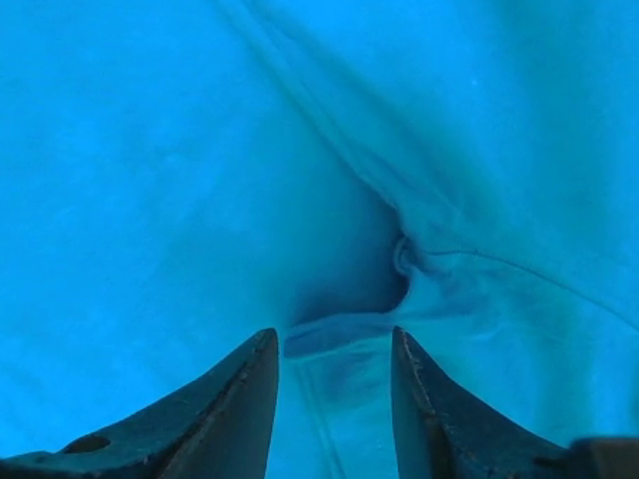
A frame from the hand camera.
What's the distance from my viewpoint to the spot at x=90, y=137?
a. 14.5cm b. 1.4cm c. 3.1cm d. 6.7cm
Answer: a. 14.5cm
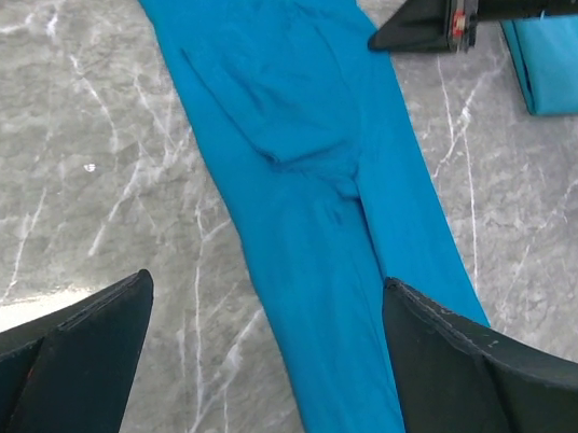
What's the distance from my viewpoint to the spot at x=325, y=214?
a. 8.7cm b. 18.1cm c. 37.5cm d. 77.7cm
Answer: c. 37.5cm
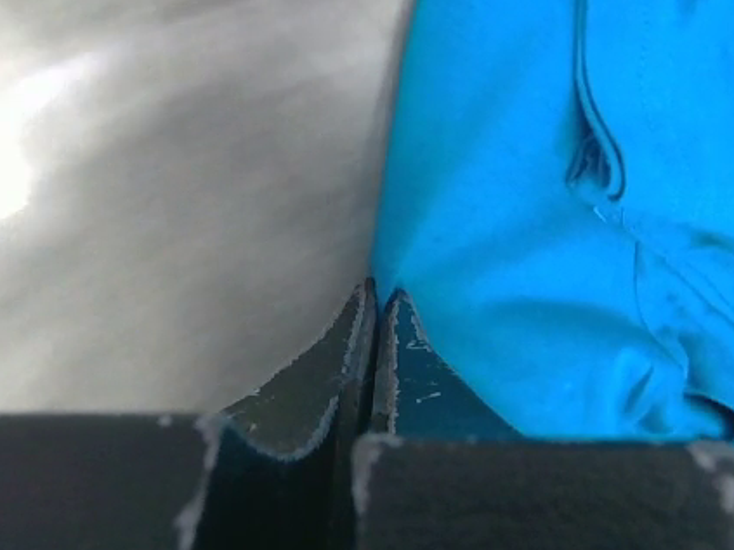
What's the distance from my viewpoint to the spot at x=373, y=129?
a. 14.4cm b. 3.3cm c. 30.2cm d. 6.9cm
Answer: a. 14.4cm
